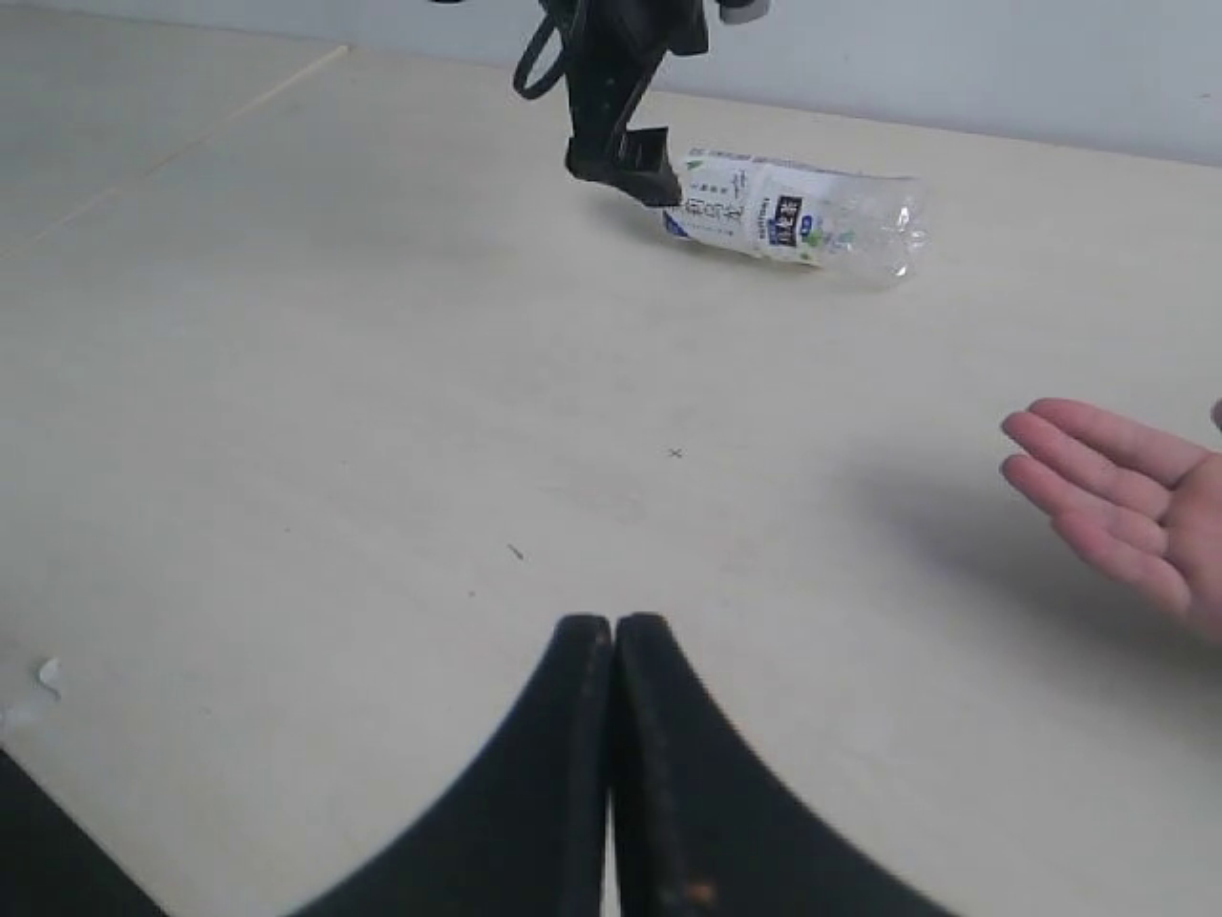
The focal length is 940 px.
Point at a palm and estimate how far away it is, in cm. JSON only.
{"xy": [1131, 491], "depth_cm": 35.7}
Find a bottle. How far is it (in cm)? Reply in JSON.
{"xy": [753, 205], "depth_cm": 59.3}
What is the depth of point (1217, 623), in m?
0.33
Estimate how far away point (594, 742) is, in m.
0.09
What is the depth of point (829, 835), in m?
0.07
